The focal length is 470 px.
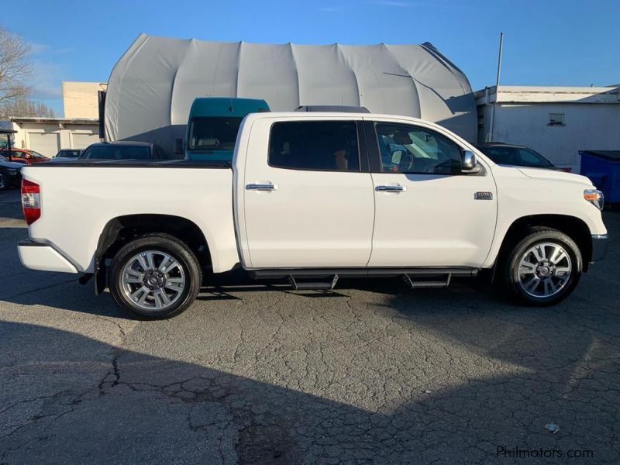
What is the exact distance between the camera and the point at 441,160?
15.8 ft

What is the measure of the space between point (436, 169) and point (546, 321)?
74.4 inches

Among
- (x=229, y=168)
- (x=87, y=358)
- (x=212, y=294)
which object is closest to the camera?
(x=87, y=358)

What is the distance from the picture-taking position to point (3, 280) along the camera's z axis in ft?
20.3

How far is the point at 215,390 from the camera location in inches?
133

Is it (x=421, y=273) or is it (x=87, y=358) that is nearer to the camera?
(x=87, y=358)

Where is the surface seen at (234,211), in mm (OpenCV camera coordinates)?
(-728, -198, 4516)

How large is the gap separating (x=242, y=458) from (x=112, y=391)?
49.6 inches

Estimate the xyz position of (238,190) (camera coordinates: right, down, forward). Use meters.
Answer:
(-0.68, -0.40, 4.47)

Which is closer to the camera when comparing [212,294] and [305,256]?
[305,256]

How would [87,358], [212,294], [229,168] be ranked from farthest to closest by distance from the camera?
[212,294]
[229,168]
[87,358]

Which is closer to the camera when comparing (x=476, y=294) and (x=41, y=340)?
(x=41, y=340)

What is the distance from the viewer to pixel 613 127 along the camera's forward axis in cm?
1558

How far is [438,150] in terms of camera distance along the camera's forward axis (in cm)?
489

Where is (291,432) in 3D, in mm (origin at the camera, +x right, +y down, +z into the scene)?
(-112, 1227, 2883)

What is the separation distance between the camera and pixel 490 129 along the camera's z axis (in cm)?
1532

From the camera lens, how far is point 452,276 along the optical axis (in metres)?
5.09

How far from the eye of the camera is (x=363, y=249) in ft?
15.3

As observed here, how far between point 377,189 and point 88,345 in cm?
300

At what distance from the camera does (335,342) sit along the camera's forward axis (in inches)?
166

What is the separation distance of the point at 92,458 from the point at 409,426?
6.15ft

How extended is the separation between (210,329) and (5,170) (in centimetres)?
1860

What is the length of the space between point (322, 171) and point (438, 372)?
213 centimetres
